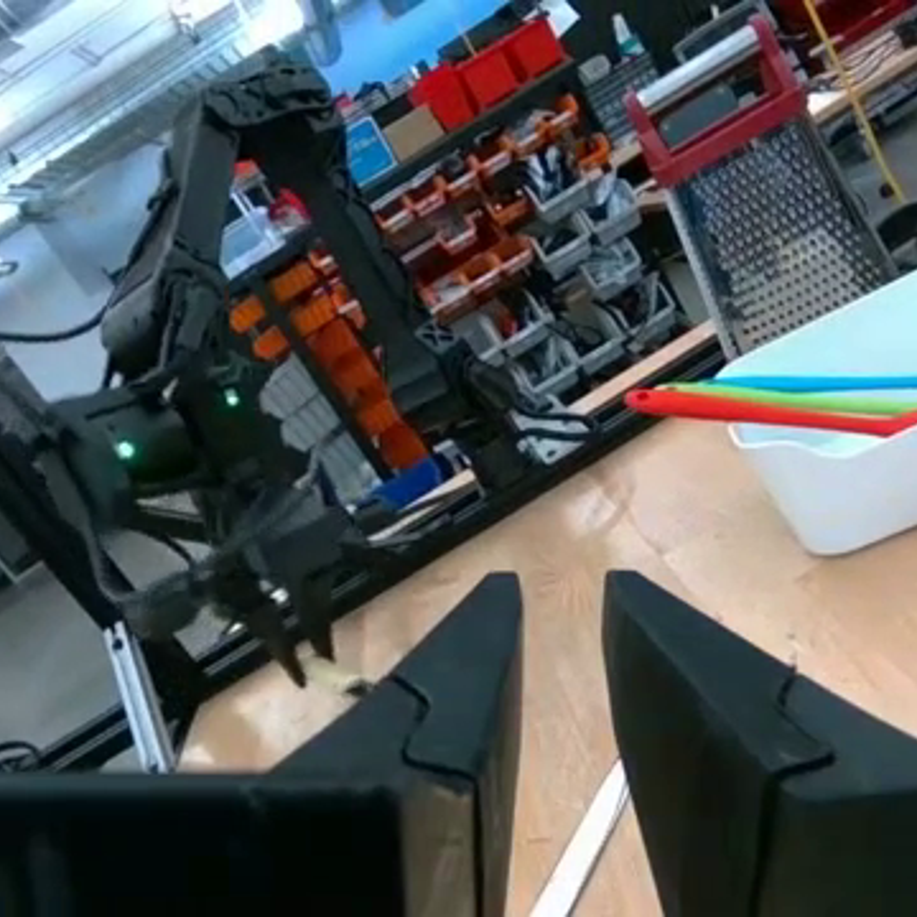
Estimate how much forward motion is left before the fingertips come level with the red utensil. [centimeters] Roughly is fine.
36
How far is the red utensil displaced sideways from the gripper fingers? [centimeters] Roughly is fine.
9 right
